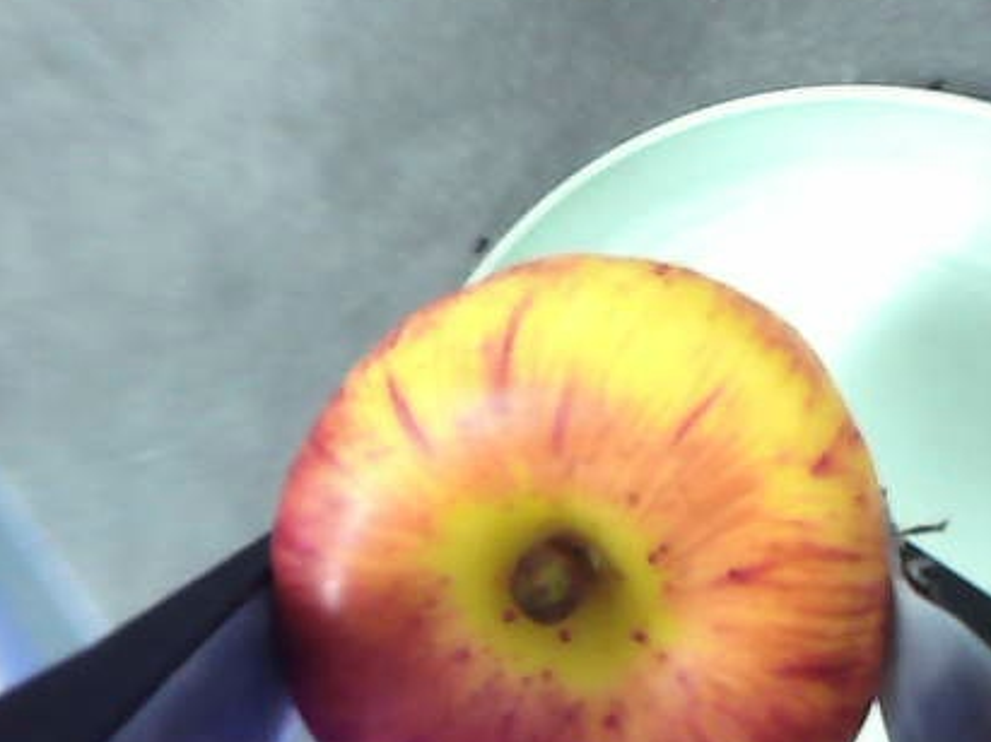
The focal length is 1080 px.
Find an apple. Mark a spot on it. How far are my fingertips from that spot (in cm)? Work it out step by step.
Where the fingertips would meet: at (589, 555), depth ~ 13.4 cm
Apple: at (579, 564), depth ~ 12.0 cm
Ahead = object depth - fingertip depth = 12.0 - 13.4 = -1.4 cm
Right of the fingertips ~ -0.1 cm
Down from the fingertips ~ -0.2 cm
Total distance = sqrt(ahead**2 + right**2 + down**2) = sqrt((-1.4)**2 + (-0.1)**2 + (-0.2)**2) = 1.4 cm
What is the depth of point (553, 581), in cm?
11.8
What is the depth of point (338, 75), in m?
0.323
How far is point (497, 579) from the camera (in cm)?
11.9
